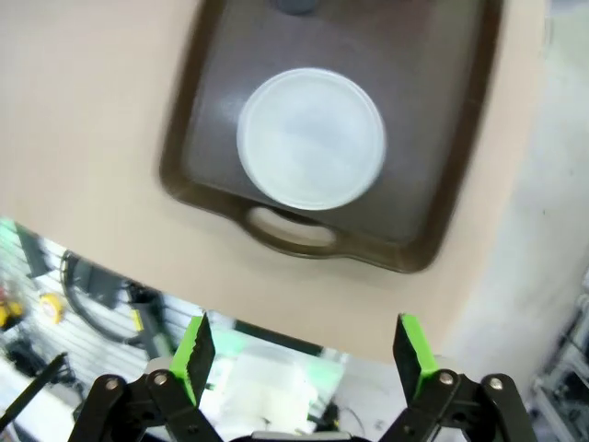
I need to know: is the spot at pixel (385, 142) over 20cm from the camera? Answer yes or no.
Yes.
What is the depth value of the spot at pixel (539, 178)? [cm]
Around 110.6cm.
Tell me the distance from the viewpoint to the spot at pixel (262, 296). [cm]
Around 36.3cm.
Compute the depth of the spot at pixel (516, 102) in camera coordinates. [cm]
Around 27.9cm.
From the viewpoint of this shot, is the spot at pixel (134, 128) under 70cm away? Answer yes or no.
Yes.
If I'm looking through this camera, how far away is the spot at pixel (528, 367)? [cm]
Around 134.2cm.
